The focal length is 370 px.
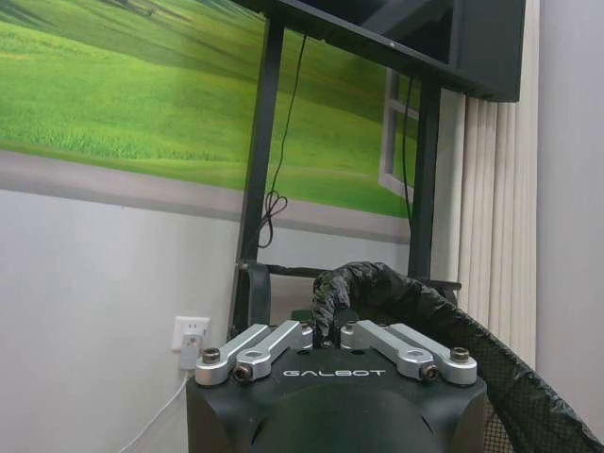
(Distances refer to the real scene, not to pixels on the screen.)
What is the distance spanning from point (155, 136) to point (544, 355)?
1343mm

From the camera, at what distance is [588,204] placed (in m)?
1.131

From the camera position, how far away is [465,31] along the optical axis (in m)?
1.021

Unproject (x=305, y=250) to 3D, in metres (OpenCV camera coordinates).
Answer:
(0.010, 0.056, 1.066)

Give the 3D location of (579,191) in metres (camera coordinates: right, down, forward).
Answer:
(0.871, -0.125, 1.153)

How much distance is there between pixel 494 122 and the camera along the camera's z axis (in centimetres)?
119.0

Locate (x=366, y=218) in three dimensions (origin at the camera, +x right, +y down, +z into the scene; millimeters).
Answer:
(199, -39, 1149)

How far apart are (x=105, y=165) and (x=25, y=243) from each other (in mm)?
240

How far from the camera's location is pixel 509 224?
118.1cm

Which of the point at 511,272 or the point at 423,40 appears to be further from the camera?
the point at 511,272

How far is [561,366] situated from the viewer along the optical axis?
1146 mm

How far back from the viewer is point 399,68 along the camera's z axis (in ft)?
3.277

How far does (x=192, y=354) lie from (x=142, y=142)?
0.531 m

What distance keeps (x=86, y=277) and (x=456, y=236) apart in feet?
3.251

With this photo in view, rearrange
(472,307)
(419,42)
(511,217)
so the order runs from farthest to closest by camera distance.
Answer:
(511,217) > (472,307) > (419,42)

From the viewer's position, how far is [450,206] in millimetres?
1117

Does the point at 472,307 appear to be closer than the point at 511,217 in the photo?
Yes

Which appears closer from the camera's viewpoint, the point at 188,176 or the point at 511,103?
the point at 188,176

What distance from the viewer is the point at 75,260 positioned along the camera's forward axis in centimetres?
84.6

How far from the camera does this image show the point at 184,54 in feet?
3.155

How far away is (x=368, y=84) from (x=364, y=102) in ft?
0.206

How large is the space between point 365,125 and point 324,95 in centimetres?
16.2

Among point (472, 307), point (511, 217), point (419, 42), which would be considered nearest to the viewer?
point (419, 42)
